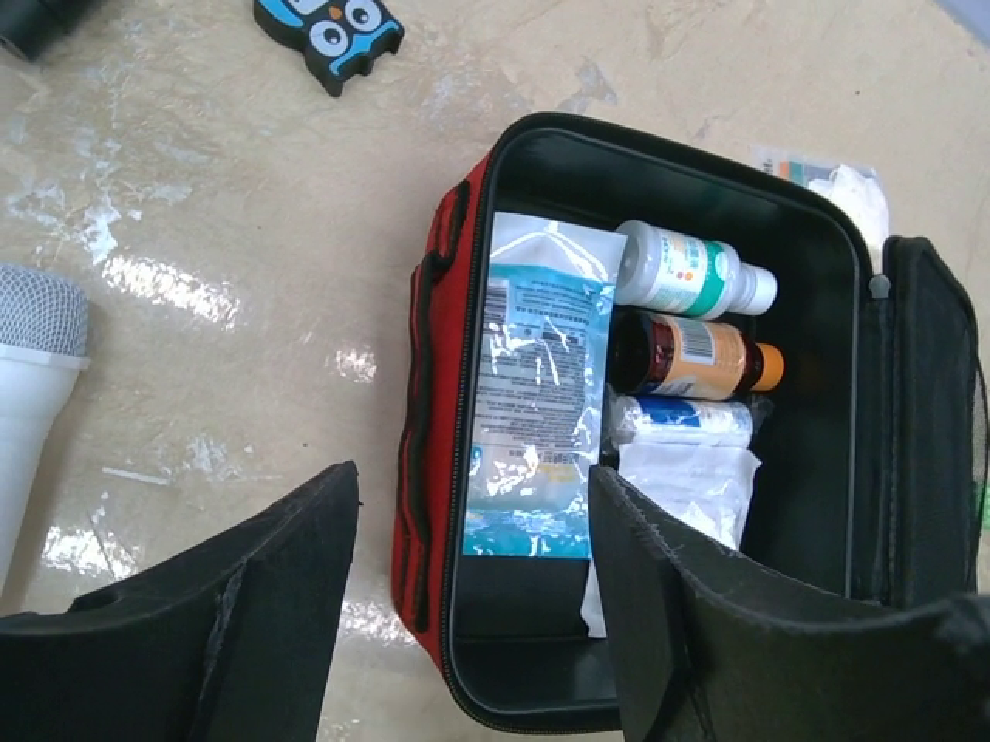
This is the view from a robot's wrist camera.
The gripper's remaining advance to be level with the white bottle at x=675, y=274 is 0.168 m.
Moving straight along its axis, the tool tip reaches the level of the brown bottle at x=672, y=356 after 0.133 m.
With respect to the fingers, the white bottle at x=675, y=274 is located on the right.
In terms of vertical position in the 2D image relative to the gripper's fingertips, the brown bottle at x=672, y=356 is further up.
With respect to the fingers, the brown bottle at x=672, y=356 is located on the right.
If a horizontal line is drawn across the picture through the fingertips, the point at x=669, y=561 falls below it.
